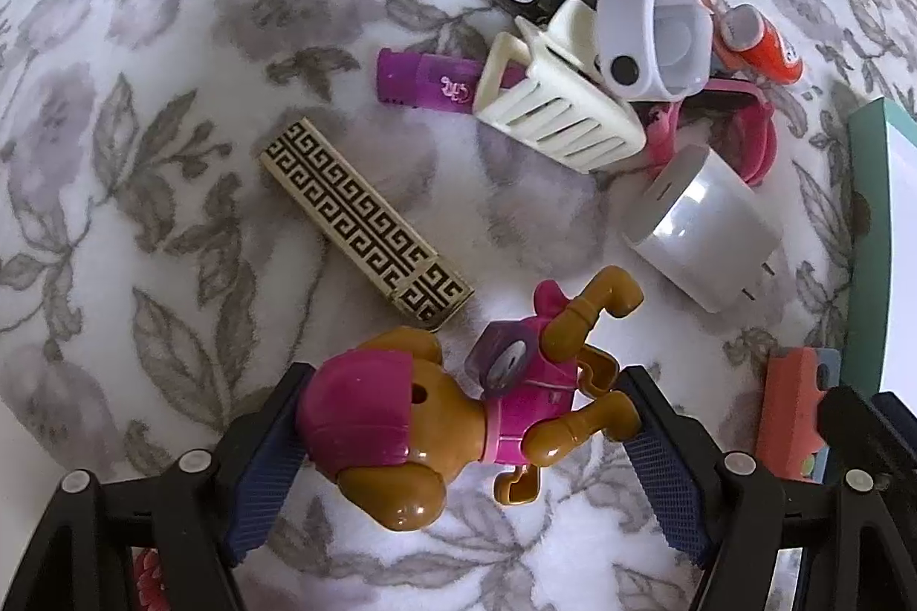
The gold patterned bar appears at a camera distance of 134 mm.
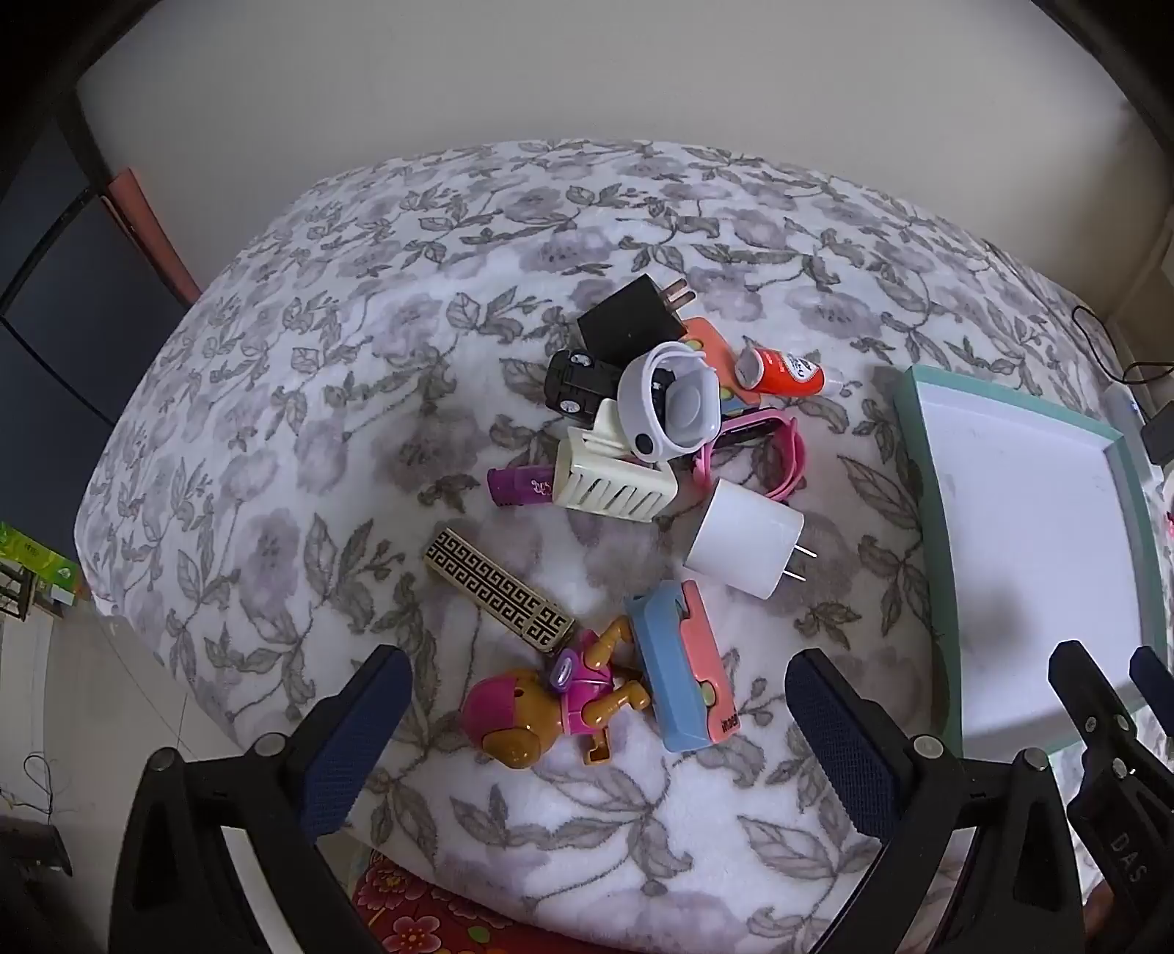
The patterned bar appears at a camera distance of 199 mm.
